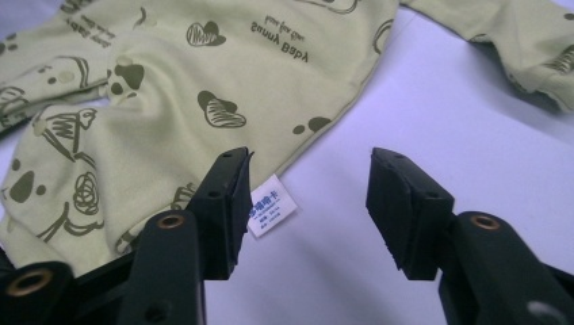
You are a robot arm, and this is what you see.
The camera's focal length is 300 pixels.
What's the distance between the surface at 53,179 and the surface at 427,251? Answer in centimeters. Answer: 15.8 centimeters
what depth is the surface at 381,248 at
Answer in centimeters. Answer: 13.8 centimeters
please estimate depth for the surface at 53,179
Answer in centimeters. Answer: 13.6 centimeters
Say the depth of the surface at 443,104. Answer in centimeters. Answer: 17.5 centimeters
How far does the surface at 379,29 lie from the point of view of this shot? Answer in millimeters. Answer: 191 millimeters
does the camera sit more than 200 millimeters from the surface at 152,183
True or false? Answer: false
